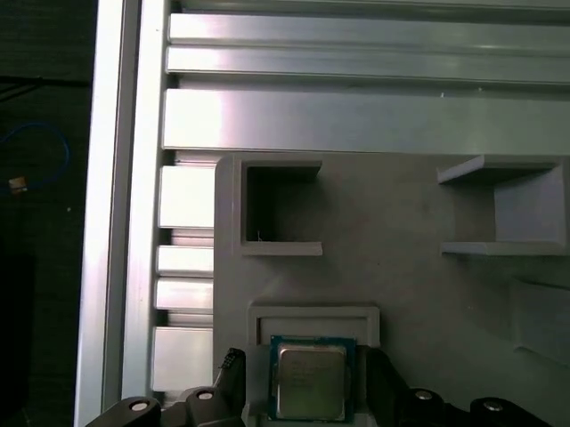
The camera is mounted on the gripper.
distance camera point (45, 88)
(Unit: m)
1.058
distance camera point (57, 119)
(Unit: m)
1.051
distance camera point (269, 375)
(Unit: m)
0.154
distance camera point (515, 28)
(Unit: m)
0.182
